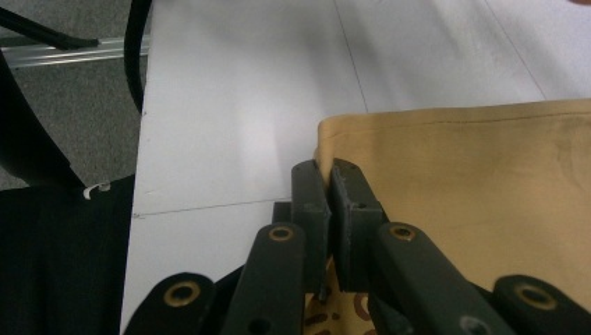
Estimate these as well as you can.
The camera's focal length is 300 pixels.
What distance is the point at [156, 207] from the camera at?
Roughly 12.3 centimeters.
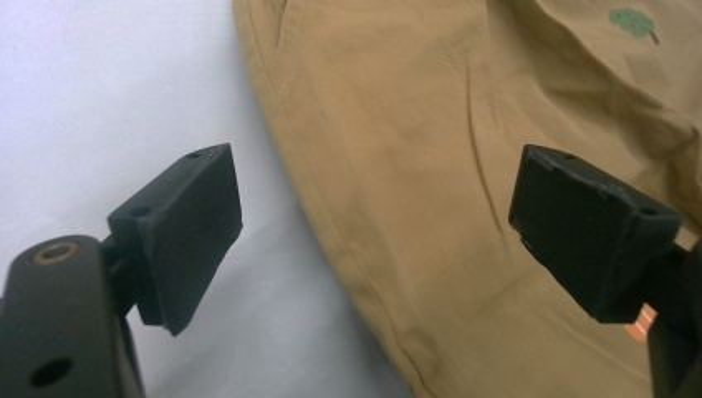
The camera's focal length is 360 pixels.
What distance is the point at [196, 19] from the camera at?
Roughly 16.3 centimeters.
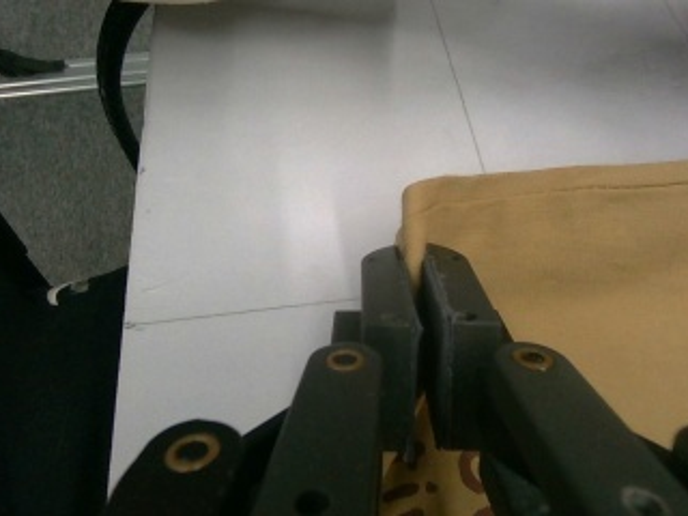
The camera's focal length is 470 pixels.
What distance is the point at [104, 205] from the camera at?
Roughly 90.2 centimeters.
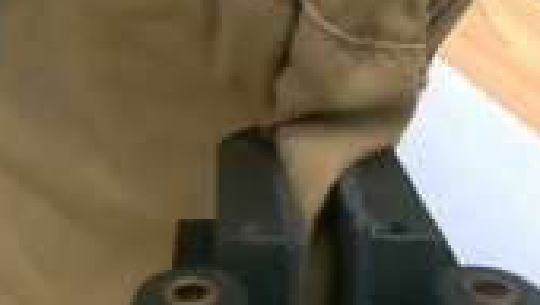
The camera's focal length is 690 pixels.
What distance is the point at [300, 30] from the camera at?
Roughly 9.0 centimeters.
